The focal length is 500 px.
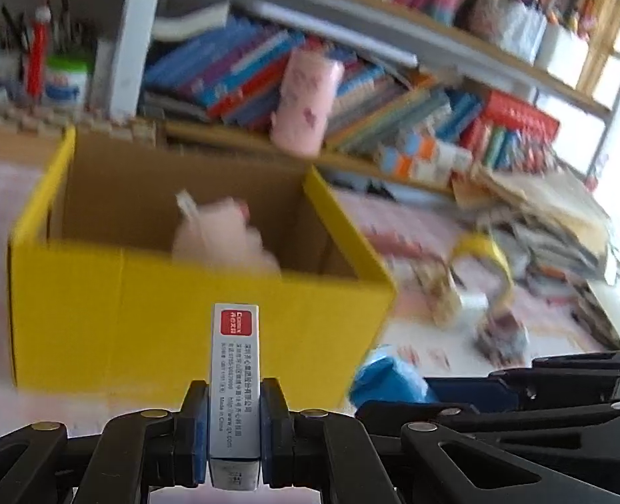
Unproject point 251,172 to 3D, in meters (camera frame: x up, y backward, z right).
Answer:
(0.075, -0.462, -0.054)

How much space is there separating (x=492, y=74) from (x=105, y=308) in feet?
3.50

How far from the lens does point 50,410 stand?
27.4 cm

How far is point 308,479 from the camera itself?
0.302ft

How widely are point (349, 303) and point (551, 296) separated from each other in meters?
0.56

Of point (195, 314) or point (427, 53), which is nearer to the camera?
point (195, 314)

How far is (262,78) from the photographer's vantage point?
0.80 meters

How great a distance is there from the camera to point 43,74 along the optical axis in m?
0.70

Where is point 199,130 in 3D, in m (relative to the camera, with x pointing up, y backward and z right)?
(0.196, -0.770, -0.173)

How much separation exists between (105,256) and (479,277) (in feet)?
1.90

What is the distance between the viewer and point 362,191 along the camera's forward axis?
3.140 ft

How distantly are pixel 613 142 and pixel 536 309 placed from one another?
0.51m

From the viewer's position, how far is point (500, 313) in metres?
0.52

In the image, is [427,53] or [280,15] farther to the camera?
[427,53]

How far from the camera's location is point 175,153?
0.43 metres

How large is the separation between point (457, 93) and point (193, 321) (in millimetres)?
823

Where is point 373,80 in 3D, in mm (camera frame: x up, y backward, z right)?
(304, -850, 118)

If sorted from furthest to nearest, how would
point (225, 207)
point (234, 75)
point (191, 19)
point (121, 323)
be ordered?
point (234, 75) > point (191, 19) > point (225, 207) > point (121, 323)

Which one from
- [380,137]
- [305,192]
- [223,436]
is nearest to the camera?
[223,436]

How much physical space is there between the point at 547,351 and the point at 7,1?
3.655 feet

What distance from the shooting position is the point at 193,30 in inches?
27.71

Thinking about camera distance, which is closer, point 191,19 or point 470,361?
point 470,361

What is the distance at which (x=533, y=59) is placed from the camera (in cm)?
79.9
